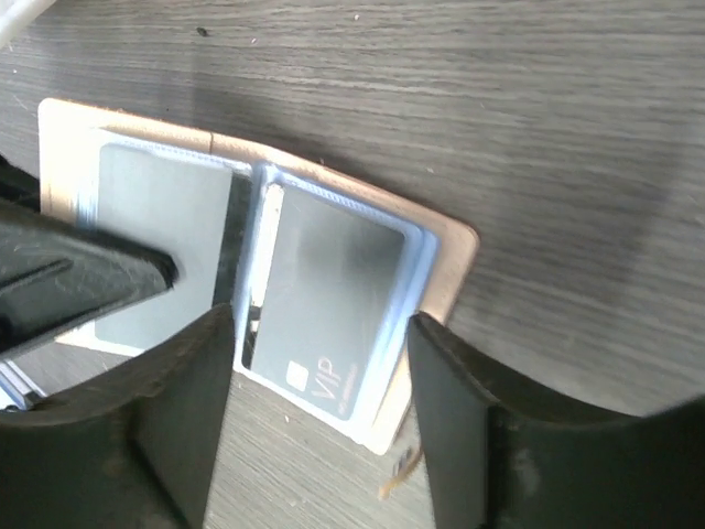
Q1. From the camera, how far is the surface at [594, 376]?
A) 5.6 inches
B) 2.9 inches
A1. A

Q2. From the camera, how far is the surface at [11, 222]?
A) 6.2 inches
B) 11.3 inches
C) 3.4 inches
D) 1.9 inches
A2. A

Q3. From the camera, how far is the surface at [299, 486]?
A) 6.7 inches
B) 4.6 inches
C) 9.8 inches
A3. C

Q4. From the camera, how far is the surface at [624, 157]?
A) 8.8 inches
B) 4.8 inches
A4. B

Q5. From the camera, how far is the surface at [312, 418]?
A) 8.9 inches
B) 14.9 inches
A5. A

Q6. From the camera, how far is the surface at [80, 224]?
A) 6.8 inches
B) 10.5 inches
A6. A

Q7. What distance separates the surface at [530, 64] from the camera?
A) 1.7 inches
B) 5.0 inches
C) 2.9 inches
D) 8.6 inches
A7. B

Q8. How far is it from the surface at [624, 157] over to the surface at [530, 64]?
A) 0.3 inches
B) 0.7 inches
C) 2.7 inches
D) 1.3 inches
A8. D

